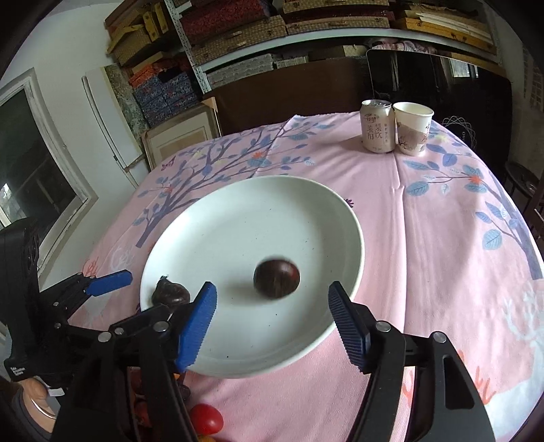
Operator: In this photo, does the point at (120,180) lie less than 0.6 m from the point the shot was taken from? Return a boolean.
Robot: False
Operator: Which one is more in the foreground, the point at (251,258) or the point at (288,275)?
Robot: point at (288,275)
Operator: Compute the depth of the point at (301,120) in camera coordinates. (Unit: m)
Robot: 0.509
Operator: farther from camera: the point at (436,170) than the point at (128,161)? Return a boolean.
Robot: False
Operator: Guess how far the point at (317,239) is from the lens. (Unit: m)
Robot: 0.227
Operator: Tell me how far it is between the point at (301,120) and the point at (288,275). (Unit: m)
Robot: 0.481
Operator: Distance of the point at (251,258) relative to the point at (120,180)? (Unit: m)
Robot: 1.435
